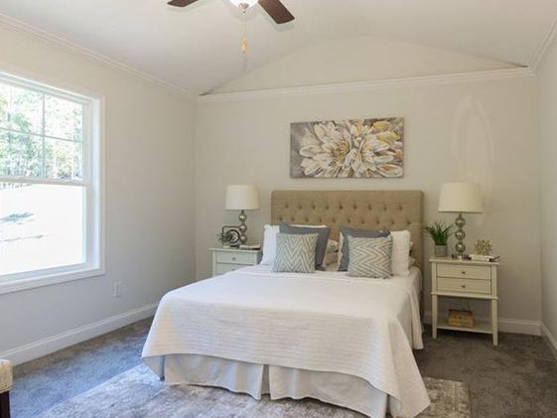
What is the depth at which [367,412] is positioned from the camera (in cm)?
259

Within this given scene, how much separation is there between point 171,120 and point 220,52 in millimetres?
1025

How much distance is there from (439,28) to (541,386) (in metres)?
2.97

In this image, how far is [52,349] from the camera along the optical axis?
362 cm

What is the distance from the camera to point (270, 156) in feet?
17.5

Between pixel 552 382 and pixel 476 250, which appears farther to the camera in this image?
pixel 476 250

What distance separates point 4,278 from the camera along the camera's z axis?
131 inches

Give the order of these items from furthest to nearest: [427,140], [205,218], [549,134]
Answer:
[205,218]
[427,140]
[549,134]

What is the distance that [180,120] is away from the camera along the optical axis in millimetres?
5351

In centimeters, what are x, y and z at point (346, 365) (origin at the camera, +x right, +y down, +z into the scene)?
(38, 90, 262)

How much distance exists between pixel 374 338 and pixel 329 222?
2.43 m

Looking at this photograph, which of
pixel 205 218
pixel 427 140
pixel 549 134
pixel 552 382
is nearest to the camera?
pixel 552 382

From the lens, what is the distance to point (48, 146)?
149 inches

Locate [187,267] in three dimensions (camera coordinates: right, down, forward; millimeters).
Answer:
(-1131, 721, 5509)

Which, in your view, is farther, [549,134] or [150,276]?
[150,276]

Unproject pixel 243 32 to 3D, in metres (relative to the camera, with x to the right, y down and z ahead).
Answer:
(-0.34, -1.69, 4.32)

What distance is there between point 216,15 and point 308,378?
302 centimetres

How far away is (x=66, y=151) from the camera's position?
12.9 feet

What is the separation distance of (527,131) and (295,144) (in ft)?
7.50

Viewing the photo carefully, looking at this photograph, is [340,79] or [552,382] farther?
[340,79]

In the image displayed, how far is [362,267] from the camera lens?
381 cm

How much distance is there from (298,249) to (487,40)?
2449 mm

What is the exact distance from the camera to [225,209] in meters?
5.51
